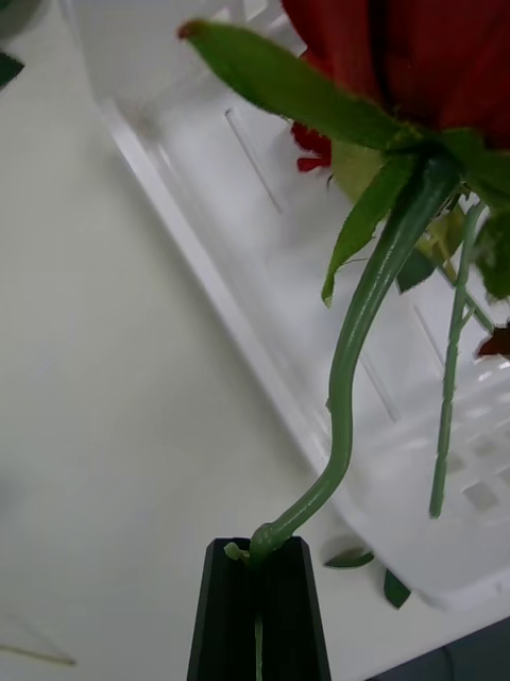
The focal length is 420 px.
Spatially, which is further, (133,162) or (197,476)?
(197,476)

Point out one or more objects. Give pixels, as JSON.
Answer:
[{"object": "red flower", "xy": [404, 52]}]

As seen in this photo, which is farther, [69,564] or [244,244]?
[69,564]

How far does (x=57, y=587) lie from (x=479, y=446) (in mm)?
371

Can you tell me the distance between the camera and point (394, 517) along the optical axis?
28.4cm

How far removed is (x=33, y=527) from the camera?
353mm

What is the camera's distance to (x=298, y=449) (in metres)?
0.33

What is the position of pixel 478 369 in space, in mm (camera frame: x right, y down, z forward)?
(168, 20, 305)

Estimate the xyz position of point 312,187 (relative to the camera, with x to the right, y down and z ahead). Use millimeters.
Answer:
(43, -104, 281)

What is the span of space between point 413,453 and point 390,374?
0.218ft

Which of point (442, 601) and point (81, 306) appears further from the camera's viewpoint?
point (81, 306)

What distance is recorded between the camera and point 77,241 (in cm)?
30.1

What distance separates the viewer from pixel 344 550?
352mm

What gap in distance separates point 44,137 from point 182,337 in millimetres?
168

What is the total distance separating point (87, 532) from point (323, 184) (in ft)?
1.10

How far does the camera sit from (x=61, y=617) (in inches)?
14.68

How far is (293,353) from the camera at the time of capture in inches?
11.98

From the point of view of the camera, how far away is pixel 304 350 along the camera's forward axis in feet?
1.00
